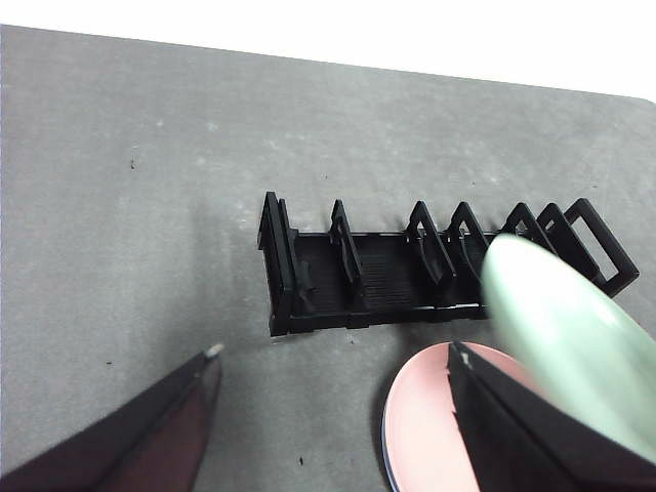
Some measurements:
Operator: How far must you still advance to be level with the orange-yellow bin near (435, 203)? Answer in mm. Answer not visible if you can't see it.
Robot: not visible
Operator: Left or right: which way must the jaws travel to line up with the rack near (410, 267)? Answer not visible if you can't see it.
Robot: Right
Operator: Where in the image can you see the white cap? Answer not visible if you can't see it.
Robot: not visible
Operator: In the direction the gripper is pointing, how far off is the green plate? Answer in mm. Answer not visible if you can't see it.
Robot: 184 mm
